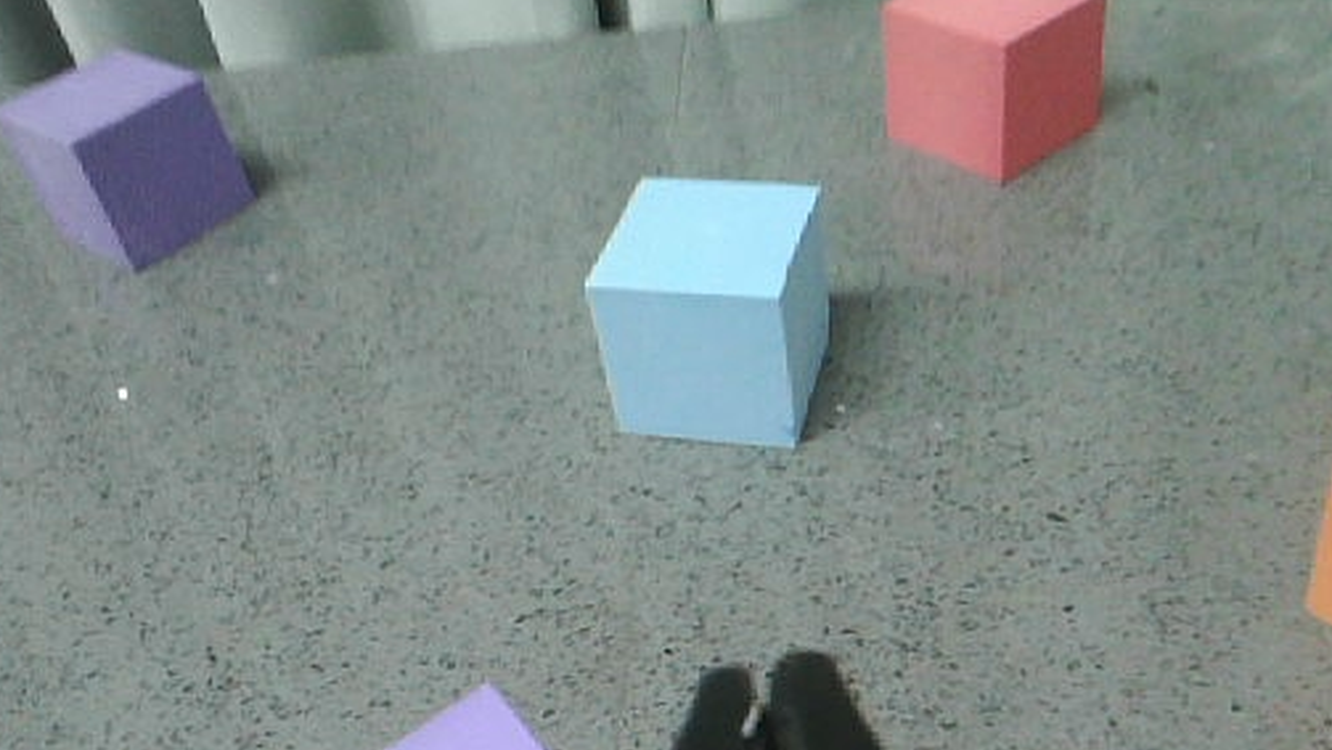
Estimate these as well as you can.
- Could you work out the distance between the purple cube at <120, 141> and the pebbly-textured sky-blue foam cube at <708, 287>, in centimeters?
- Around 27.0 centimeters, point to point.
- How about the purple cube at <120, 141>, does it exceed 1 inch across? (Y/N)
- Y.
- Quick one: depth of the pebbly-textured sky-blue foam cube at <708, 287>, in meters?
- The depth is 0.377 meters.
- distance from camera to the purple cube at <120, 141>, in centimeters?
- About 50.3 centimeters.
